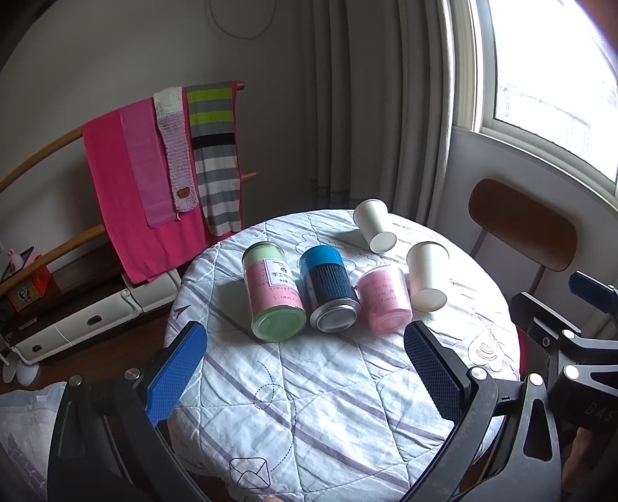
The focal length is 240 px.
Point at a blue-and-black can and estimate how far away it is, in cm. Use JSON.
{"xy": [333, 302], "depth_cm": 26.6}
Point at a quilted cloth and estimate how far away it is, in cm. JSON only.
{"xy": [314, 415], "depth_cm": 20.4}
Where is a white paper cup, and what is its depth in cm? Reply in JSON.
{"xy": [372, 218], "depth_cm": 41.5}
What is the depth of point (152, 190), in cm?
85.2
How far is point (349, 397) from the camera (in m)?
0.220
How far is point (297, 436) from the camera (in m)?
0.184
